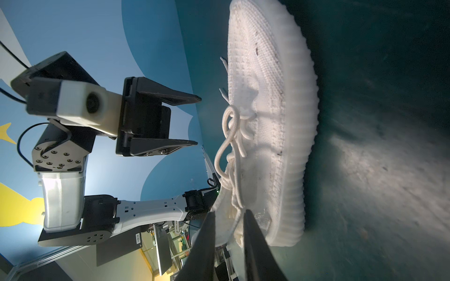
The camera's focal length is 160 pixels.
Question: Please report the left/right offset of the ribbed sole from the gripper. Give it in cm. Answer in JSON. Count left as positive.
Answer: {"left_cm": -5.8}

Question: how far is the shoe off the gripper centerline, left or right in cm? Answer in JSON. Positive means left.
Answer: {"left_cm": -3.6}

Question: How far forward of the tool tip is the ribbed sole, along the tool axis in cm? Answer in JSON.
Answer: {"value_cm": 3.3}

